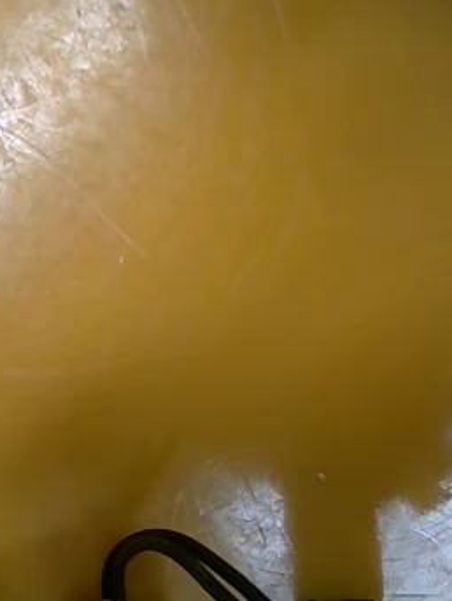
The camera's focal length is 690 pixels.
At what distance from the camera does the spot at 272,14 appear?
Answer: Somewhere near 6.8 centimetres.
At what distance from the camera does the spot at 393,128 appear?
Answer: Somewhere near 7.2 centimetres.
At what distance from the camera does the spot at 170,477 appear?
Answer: Somewhere near 9.1 centimetres.
